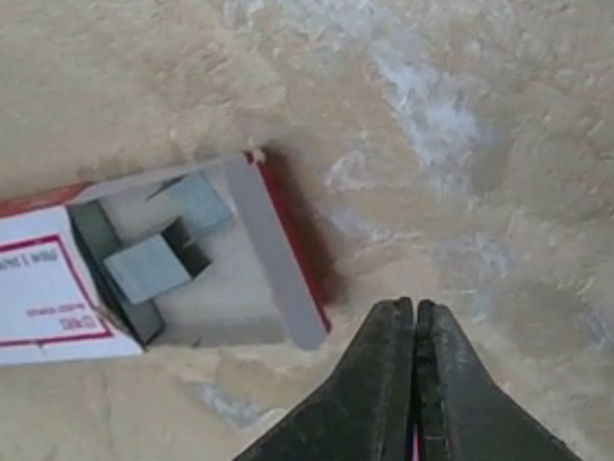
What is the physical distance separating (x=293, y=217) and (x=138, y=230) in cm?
4.0

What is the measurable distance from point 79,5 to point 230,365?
3.44 inches

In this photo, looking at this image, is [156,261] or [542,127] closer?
[542,127]

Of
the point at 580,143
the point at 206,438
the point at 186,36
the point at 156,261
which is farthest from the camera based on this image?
the point at 206,438

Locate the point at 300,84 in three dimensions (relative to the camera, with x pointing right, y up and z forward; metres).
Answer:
(-0.001, 0.027, 0.173)

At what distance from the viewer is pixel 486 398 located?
0.327ft

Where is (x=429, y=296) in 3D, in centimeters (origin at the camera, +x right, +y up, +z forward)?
(2.4, -1.3, 18.4)

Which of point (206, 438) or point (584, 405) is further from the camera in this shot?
point (206, 438)

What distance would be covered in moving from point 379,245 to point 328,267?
0.046ft

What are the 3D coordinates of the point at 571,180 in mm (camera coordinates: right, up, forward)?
(45, 8, 156)

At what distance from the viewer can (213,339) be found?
22.2 centimetres

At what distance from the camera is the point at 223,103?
18.4 centimetres

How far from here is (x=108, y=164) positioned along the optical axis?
208mm

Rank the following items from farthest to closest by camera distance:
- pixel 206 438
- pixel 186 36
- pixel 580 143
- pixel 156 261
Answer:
pixel 206 438 > pixel 156 261 > pixel 186 36 > pixel 580 143

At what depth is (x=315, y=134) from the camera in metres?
0.177

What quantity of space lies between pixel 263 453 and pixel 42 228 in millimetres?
134

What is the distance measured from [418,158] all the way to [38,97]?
8.7 cm

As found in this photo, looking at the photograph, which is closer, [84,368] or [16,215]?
[16,215]

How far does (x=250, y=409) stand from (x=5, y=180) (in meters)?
0.078

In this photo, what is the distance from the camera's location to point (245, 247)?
201 mm

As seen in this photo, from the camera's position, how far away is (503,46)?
0.149 metres

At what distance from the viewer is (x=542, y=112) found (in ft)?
0.498

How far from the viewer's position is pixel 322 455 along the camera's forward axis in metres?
0.086
